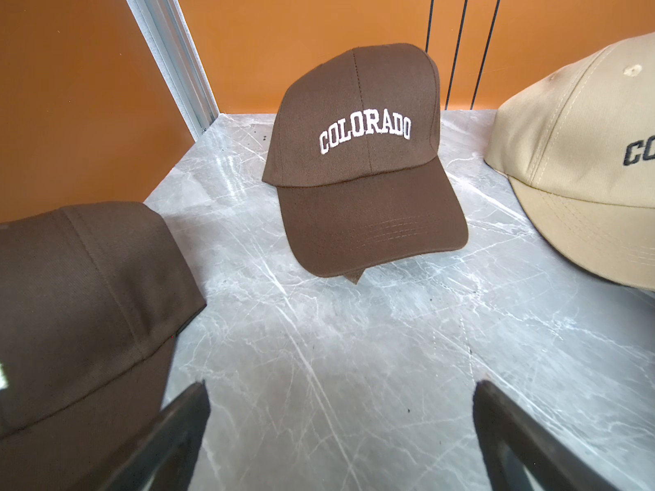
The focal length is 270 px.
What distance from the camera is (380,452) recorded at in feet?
0.465

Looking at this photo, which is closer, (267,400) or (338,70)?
(267,400)

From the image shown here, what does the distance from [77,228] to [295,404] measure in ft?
0.512

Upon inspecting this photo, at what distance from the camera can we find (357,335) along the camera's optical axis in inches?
7.14

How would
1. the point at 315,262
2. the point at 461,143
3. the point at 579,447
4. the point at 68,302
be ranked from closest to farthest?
the point at 579,447 → the point at 68,302 → the point at 315,262 → the point at 461,143

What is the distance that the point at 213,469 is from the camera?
14.8 centimetres

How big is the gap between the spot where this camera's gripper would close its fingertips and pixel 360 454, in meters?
0.070

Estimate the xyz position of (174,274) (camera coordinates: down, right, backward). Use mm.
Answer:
(18, -103, -193)

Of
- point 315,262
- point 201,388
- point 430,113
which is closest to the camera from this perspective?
point 201,388

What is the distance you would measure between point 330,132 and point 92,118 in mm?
250

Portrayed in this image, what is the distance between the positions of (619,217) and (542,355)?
0.417ft

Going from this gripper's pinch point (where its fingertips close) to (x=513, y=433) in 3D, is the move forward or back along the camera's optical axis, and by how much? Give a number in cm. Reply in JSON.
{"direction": "back", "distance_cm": 2.1}

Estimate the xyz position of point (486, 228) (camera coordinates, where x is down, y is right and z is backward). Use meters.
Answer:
(-0.014, 0.135, -0.224)

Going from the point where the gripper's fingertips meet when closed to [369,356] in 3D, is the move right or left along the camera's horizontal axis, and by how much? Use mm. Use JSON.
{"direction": "right", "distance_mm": 21}

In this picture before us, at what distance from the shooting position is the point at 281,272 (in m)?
0.222

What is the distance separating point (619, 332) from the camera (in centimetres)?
15.9

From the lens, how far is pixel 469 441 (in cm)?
13.9

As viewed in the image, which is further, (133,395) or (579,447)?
(133,395)

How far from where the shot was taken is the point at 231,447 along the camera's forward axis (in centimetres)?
15.3

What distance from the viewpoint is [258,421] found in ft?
0.520

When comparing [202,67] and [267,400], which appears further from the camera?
[202,67]

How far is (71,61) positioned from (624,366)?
0.484m

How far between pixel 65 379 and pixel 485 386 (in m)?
0.199

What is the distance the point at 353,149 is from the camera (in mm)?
215

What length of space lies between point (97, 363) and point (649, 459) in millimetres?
284

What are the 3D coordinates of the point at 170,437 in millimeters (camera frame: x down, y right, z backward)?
(47, -41, -75)

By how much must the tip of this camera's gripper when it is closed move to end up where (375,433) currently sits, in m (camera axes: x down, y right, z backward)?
(0.045, 0.020, -0.051)
